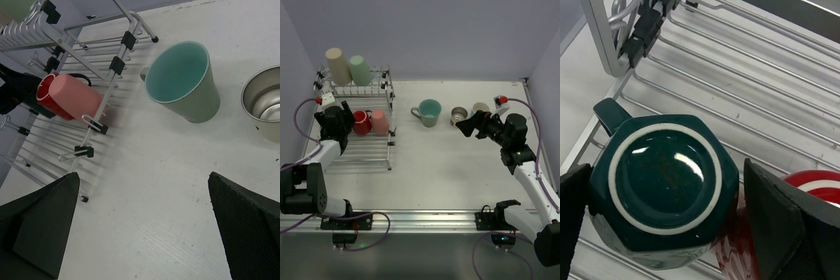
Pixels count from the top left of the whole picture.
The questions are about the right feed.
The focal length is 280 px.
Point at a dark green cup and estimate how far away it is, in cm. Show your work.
Location: (664, 172)
Edges: (588, 181), (737, 191)
Span in the image = √((737 - 588)² + (191 - 181)²) = 149 px
True span ≈ 6.2 cm
Depth = focal length · true span / span in the image = 280 · 6.2 / 149 = 11.7 cm
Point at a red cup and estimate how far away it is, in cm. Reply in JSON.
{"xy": [839, 193], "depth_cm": 14.2}
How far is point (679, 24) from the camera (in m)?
0.330
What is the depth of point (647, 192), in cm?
11.3
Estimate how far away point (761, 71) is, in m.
0.317
